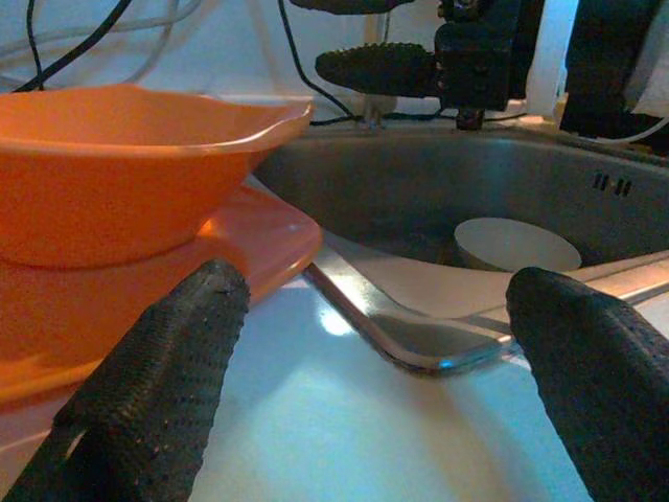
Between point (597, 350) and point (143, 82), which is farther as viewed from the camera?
point (143, 82)

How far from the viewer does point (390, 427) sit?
116mm

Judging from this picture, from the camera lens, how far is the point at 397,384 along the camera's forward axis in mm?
131

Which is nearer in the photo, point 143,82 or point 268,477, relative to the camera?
point 268,477

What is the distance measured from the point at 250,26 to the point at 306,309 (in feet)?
1.503

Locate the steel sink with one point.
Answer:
[418,209]

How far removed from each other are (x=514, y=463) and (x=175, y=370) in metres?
0.091

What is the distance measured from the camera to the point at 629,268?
21.5 centimetres

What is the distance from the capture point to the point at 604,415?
6.6cm

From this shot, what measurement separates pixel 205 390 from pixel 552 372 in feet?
0.214

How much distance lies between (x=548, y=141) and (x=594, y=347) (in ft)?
2.066

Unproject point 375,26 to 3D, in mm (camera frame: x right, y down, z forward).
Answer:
(51, -305, 558)

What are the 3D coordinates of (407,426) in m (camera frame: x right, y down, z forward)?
(0.019, 0.047, 0.117)

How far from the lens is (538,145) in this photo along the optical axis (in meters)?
0.609

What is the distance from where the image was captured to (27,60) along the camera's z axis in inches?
15.91

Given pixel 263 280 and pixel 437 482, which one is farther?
pixel 263 280

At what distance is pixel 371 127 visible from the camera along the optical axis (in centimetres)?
58.8

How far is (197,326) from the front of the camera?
72mm
